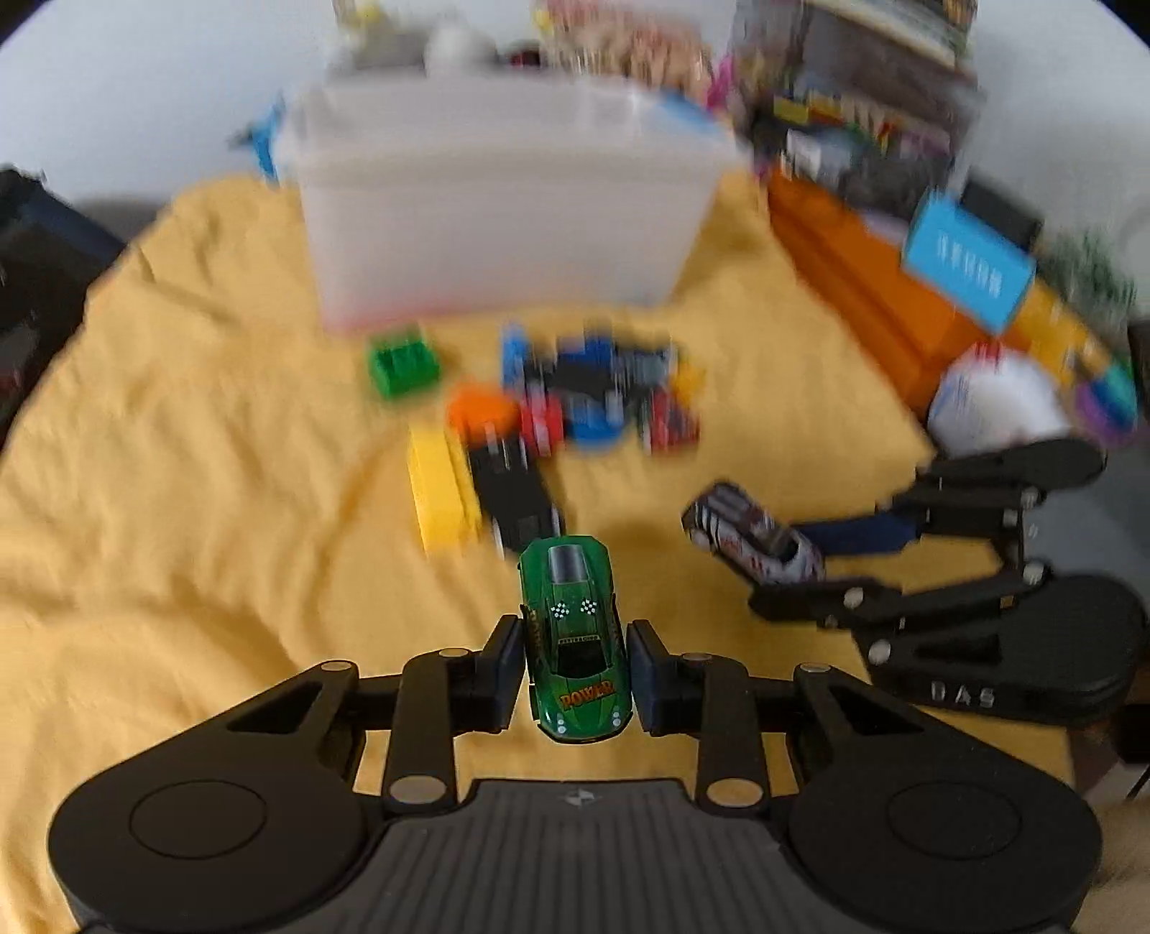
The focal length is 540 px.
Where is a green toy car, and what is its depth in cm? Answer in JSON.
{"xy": [576, 640], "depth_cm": 13.1}
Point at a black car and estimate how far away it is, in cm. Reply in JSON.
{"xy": [514, 496], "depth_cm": 22.0}
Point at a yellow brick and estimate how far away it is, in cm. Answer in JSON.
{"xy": [439, 496], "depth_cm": 21.7}
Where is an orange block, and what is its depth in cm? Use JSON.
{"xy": [482, 414], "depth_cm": 26.4}
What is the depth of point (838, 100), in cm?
47.4
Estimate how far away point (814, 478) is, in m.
0.283
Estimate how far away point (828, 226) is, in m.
0.423
